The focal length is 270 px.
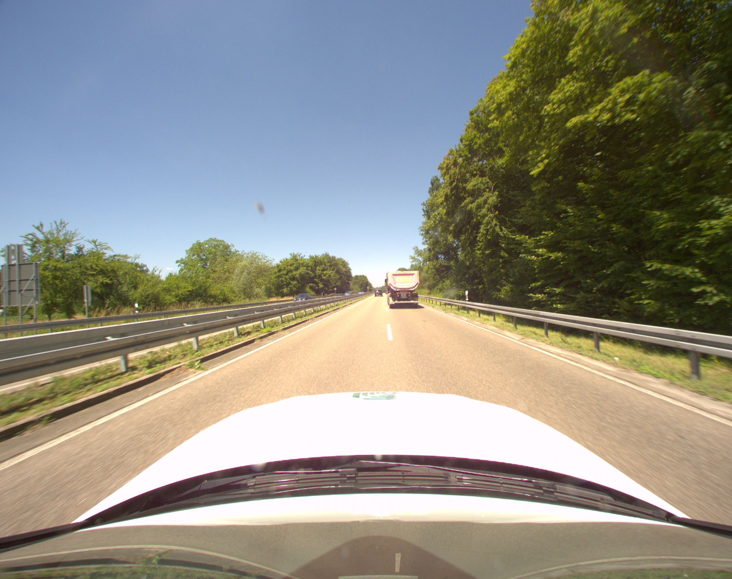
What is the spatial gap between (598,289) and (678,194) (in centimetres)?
394

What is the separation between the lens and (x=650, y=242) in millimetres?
7431

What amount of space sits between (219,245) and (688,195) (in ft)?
261

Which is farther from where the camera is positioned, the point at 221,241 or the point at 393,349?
the point at 221,241

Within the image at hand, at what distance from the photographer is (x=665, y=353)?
657 cm

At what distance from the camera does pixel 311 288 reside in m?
74.4

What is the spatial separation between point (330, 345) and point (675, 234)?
30.0ft

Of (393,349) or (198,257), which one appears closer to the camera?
(393,349)

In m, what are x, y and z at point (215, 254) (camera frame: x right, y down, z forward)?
(-39.19, -8.17, 68.84)

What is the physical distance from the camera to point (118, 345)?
4.84 m

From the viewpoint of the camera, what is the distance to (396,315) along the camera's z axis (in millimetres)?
17163

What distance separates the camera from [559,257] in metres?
9.20

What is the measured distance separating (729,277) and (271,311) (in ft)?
41.9

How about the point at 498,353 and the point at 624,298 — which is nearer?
the point at 498,353

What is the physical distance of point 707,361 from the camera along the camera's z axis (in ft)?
18.9

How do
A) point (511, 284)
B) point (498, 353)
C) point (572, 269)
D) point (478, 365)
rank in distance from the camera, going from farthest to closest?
1. point (511, 284)
2. point (572, 269)
3. point (498, 353)
4. point (478, 365)

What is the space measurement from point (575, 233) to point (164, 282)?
1236 inches

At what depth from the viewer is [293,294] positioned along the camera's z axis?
57.0 metres

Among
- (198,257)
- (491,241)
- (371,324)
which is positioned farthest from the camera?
(198,257)

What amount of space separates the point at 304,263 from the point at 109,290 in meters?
40.2

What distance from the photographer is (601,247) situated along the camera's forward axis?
8.47 m

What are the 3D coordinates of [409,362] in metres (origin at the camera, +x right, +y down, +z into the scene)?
(0.80, 1.55, 5.75)

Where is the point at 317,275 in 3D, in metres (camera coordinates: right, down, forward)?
(-14.76, -3.43, 75.27)
